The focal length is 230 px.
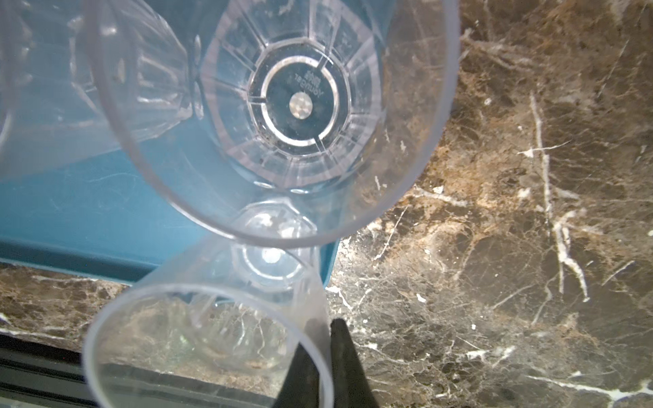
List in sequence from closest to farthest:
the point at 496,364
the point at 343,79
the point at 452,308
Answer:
1. the point at 343,79
2. the point at 452,308
3. the point at 496,364

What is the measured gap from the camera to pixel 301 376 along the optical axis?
6.5cm

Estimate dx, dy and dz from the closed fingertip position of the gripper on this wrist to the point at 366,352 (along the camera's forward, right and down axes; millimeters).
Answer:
(109, 37, 75)

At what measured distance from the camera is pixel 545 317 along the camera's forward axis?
19.6cm

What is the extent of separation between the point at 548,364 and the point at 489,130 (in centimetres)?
22.0

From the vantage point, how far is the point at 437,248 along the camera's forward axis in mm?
174

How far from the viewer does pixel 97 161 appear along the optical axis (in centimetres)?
14.5

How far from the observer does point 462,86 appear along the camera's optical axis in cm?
14.1

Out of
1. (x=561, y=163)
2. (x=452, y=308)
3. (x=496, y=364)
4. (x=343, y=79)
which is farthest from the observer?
(x=496, y=364)

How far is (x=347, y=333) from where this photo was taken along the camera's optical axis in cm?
8.3

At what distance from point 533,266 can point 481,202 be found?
0.07 metres

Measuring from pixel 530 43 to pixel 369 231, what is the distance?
144mm

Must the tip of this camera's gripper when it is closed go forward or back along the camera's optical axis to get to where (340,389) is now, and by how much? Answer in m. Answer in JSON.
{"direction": "back", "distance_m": 0.032}

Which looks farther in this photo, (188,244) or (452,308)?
(452,308)

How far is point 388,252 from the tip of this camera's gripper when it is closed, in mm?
95

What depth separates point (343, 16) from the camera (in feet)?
0.41

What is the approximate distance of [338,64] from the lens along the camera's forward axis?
0.430ft

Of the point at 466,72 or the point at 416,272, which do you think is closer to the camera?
the point at 466,72

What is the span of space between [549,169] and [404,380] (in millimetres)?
204

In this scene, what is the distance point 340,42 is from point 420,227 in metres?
0.12

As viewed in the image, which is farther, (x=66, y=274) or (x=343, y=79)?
(x=66, y=274)

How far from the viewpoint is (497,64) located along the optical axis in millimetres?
138

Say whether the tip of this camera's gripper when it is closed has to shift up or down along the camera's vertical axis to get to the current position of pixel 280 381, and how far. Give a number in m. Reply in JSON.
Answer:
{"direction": "down", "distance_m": 0.021}

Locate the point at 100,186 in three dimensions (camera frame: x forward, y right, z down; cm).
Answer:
(15.0, -14.9, -1.0)

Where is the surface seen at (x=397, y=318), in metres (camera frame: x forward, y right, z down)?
(0.193, 0.060, 0.092)

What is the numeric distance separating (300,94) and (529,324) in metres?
0.26

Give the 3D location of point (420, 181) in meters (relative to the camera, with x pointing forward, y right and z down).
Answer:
(0.159, 0.065, -0.013)
